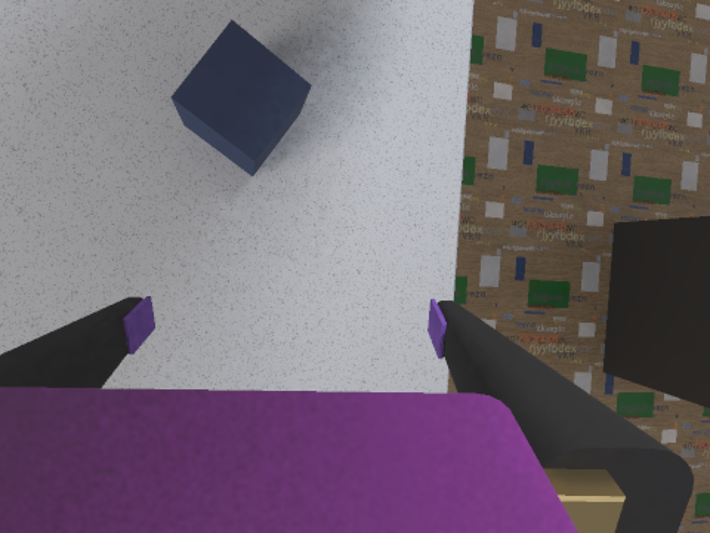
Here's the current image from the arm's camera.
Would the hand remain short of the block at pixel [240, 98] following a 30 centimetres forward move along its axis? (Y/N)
N
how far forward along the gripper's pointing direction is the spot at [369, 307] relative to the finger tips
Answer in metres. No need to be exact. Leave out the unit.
0.18
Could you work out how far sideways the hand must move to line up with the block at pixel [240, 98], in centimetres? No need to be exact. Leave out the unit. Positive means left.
4
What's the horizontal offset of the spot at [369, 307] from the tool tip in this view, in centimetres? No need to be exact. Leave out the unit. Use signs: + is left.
-4
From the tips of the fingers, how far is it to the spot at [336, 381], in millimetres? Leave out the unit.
203
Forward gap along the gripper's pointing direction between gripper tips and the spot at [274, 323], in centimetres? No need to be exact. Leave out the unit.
16
